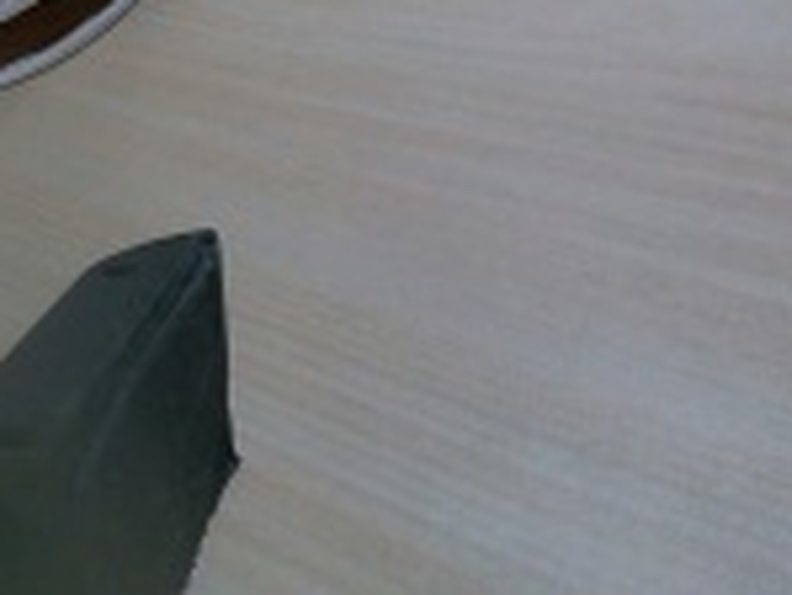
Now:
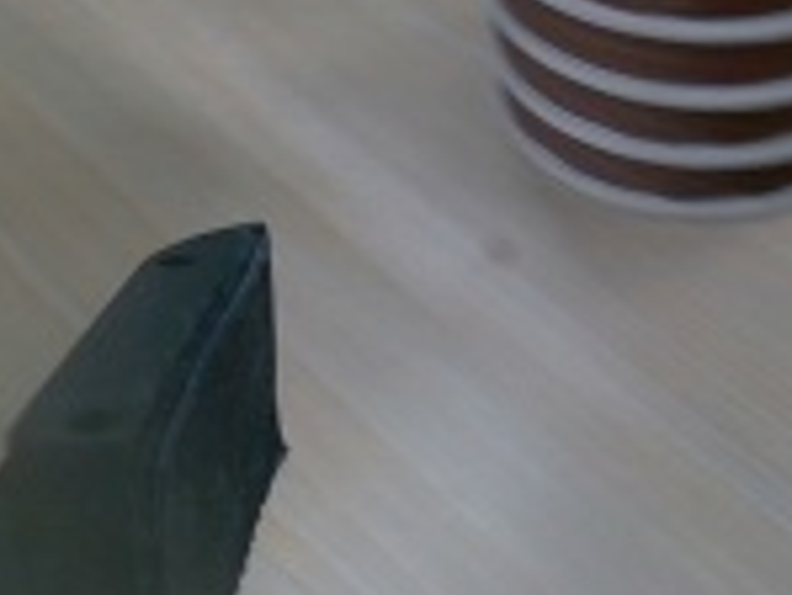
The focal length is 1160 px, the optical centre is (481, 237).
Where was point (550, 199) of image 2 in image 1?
out of view
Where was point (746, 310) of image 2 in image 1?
[27, 155]
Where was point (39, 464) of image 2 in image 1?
on the gripper
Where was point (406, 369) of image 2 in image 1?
out of view
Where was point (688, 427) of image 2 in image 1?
out of view
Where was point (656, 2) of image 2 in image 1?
out of view
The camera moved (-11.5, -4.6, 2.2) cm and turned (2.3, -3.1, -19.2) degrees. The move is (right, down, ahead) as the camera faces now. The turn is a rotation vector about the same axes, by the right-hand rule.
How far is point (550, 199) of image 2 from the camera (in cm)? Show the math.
In image 1: out of view, so can't triangulate
Depth ≈ 22.9 cm
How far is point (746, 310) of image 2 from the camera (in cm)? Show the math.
In image 1: (27, 155)
Lens distortion: small
With the camera's turn undone = (27, 155) rotated by (-2.3, 3.1, 19.2) degrees = (142, 71)
Shift in x = 142 - 746 = -604 px
Pixels from centre = 142 - 481 = -339 px
Depth = (focal length * move right - pixels from centre * move ahead) / shift = (1160 * (-11.5) - (-339) * 2.2) / (-604) = (-13340 - (-745.8)) / (-604) = -12594.2 / (-604) = 20.9 cm
